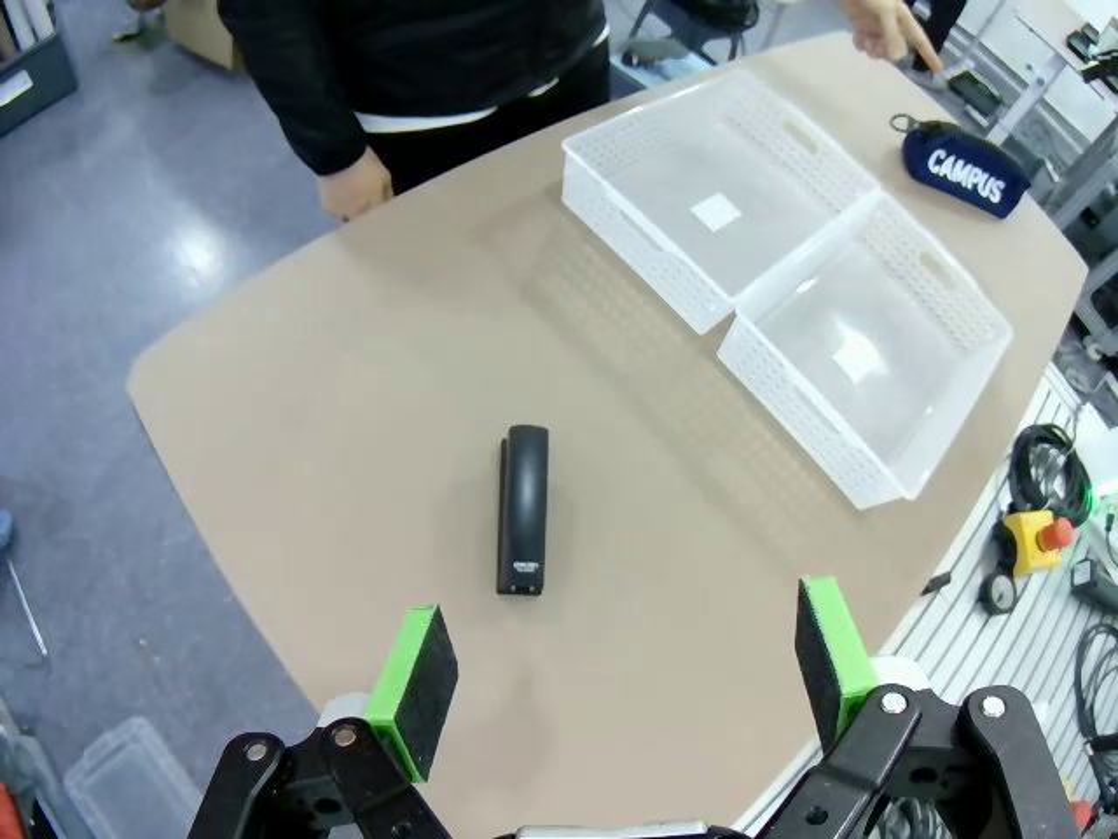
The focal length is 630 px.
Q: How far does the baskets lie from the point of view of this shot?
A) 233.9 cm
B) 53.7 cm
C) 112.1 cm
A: B
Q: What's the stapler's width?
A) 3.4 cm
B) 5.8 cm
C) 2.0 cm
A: A
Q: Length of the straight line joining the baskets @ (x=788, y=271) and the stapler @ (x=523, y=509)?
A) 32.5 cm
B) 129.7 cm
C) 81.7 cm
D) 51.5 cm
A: A
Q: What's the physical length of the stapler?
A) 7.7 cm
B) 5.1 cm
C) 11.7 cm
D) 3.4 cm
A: C
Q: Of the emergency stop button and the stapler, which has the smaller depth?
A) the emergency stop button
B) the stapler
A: B
